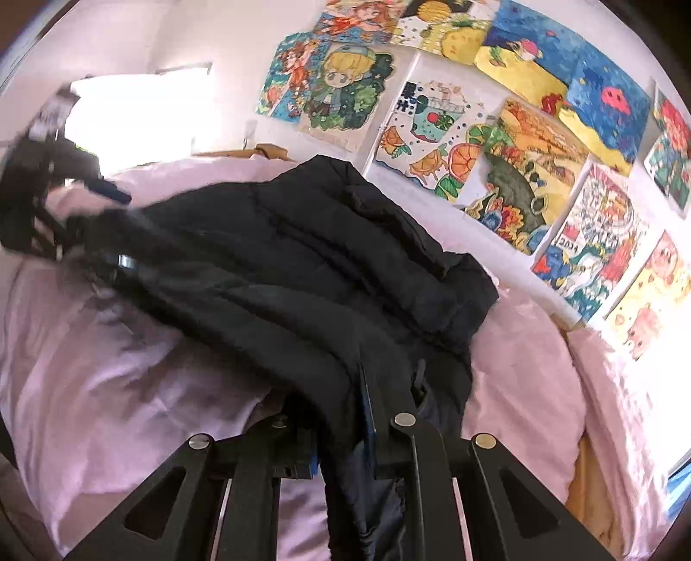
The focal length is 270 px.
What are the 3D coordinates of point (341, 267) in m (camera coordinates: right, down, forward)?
(-0.001, -0.046, 0.379)

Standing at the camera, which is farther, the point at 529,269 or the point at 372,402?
the point at 529,269

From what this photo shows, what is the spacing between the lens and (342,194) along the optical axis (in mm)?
476

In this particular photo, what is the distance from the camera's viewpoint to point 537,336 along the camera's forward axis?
1.265ft

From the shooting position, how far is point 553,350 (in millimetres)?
352

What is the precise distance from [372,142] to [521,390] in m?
0.70

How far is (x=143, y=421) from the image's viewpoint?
4.48 inches

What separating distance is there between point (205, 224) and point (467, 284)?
0.44m

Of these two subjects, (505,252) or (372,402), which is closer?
(372,402)

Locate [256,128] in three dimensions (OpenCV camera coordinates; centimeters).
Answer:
(-33.0, -66.1, 82.4)

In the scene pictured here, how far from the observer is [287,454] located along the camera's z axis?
6.8 centimetres

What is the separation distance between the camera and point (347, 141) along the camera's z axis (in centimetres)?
69.1

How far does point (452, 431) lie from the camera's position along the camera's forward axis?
0.25m

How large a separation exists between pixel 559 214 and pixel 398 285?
52.5 cm

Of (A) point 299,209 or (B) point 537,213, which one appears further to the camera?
(B) point 537,213

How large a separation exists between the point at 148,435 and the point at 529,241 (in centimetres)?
78.3

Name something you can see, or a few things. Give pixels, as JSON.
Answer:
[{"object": "pink cover", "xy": [100, 345]}]

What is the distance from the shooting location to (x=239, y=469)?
0.06 m
